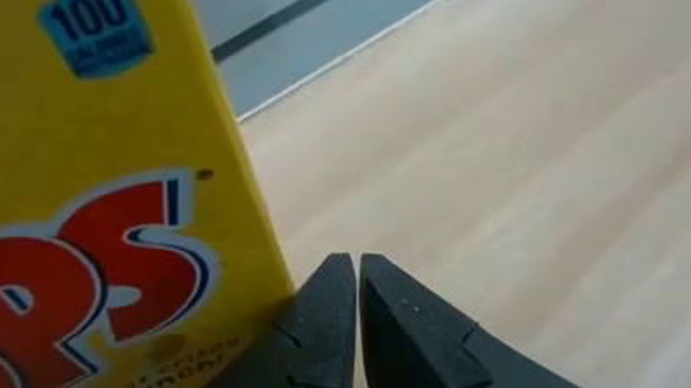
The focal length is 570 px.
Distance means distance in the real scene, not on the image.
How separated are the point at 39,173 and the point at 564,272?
0.118 m

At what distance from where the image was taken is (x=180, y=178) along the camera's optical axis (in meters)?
0.073

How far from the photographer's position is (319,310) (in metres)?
0.080

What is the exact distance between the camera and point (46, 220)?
0.224 ft

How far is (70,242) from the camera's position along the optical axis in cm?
7.2

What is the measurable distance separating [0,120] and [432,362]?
2.18 inches

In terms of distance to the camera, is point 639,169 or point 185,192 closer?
point 185,192

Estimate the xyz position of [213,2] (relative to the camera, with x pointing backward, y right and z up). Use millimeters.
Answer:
(-1844, -444, 642)

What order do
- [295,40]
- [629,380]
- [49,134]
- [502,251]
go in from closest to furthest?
[49,134] → [629,380] → [502,251] → [295,40]

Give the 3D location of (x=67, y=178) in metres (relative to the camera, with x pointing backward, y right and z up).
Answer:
(-0.066, -0.034, 0.002)

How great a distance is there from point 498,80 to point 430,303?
0.374 ft

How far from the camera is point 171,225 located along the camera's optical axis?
77 millimetres

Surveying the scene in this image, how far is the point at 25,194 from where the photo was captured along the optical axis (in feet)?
0.214

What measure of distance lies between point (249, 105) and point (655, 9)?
4.635 ft

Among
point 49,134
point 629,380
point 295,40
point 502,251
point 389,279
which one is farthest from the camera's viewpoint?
point 295,40

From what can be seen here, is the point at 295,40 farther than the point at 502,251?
Yes

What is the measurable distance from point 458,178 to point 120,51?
0.370 ft

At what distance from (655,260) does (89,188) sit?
0.128 metres

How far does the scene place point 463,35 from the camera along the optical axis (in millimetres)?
193

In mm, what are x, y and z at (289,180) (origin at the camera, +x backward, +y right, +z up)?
(-162, -16, 4)

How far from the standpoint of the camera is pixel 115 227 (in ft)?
0.241

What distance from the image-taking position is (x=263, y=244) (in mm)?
86
